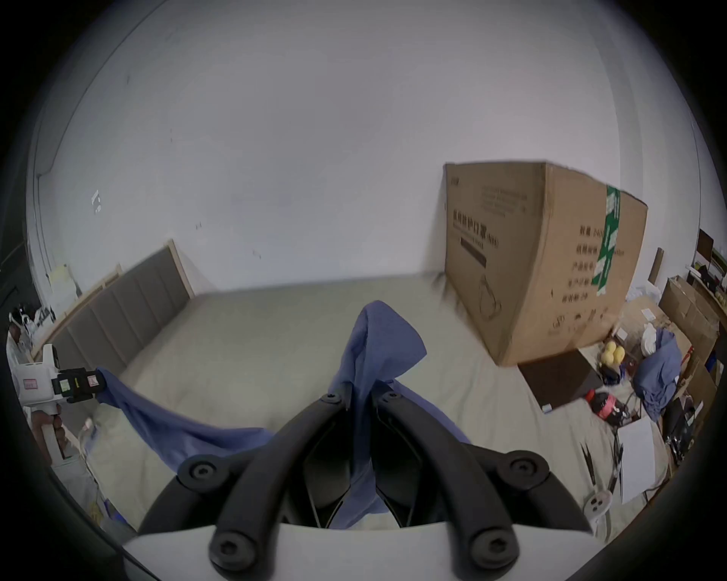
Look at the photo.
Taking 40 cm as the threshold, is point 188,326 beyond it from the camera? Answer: yes
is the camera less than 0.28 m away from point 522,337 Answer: no
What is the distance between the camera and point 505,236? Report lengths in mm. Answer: approx. 443 mm
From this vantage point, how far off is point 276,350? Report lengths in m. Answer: approx. 0.621 m
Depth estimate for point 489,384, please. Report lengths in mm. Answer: approx. 443 mm
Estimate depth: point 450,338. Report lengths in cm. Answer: approx. 60.0 cm
